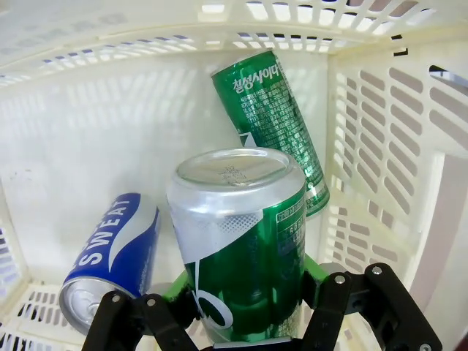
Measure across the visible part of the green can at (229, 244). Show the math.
Real size ≈ 5.2 cm
Edge pixels: (179, 246), (304, 243)
Size in pixels = √((304 - 179)² + (246 - 243)²) = 125 px
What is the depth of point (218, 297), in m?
0.100
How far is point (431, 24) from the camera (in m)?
0.079
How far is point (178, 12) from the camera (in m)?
0.097
